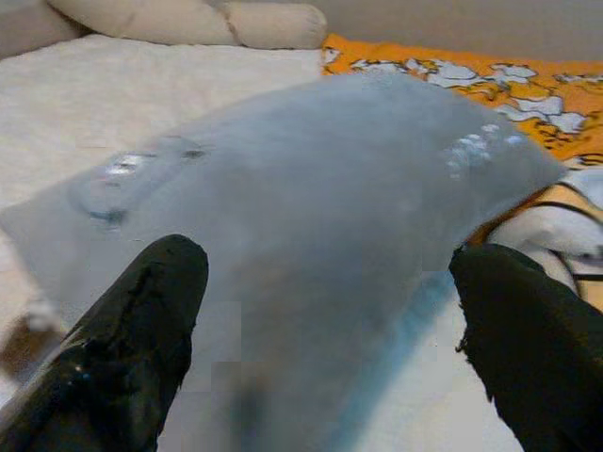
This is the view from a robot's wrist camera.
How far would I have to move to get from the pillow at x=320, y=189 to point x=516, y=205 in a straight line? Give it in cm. 22.1 cm
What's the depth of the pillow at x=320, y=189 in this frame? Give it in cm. 19.7 cm
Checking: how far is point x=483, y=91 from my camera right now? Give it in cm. 76.6 cm
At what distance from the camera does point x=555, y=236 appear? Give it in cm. 31.0 cm
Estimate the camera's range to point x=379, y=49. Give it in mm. 998 mm
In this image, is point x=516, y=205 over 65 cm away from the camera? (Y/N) N
